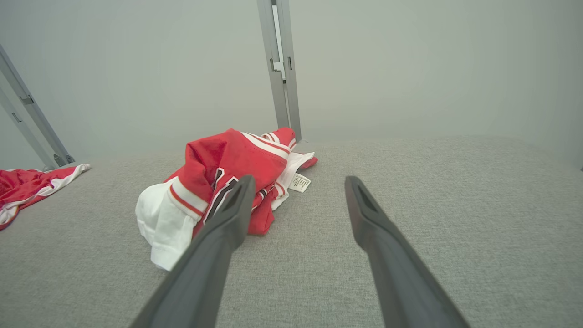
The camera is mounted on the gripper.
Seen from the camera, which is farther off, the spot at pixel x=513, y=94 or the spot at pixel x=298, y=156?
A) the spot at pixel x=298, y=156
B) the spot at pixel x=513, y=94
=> B) the spot at pixel x=513, y=94
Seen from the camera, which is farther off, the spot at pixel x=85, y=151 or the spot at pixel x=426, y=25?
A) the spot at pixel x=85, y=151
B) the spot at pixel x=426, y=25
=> A) the spot at pixel x=85, y=151
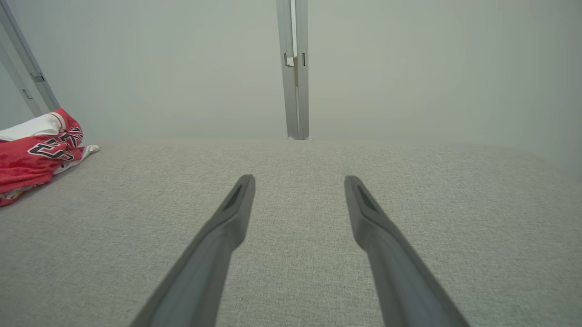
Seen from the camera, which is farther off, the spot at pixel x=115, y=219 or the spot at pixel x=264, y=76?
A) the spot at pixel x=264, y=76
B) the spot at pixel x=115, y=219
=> A) the spot at pixel x=264, y=76
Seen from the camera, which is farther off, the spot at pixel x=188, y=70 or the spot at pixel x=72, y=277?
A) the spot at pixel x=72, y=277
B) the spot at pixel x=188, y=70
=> B) the spot at pixel x=188, y=70
